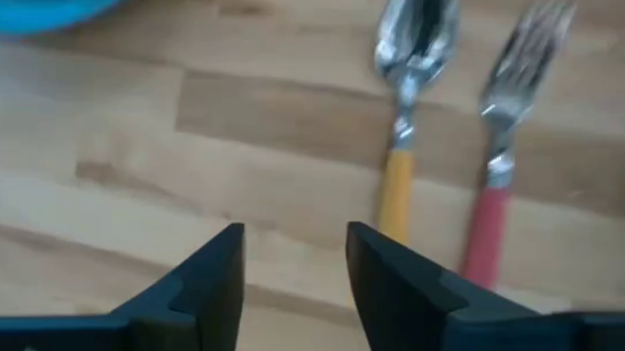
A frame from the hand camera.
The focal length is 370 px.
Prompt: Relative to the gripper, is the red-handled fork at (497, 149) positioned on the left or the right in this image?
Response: right

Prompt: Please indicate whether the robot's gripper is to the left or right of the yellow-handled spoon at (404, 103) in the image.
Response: left

